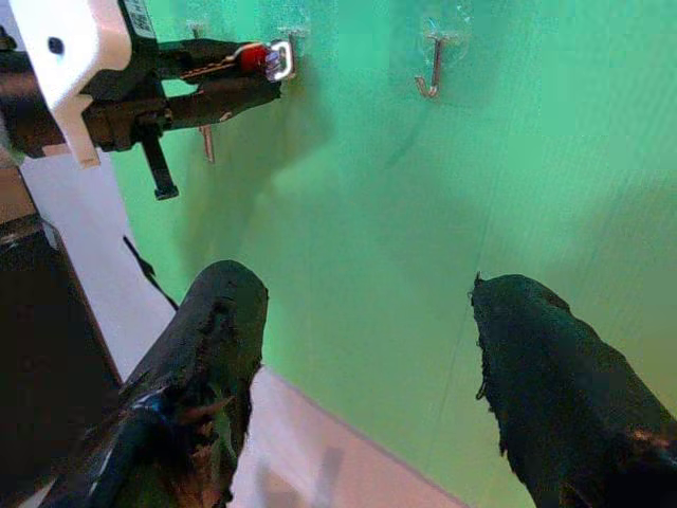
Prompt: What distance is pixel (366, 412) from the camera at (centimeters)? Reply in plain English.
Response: Maybe 34.1 cm.

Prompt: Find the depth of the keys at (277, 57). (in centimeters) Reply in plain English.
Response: It's about 22.6 cm away.

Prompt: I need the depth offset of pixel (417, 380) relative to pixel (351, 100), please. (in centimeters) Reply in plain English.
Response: It's 5.6 cm farther away.

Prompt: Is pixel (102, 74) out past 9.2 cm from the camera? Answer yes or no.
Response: Yes

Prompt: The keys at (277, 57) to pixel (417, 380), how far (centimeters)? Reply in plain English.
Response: About 21.8 cm apart.

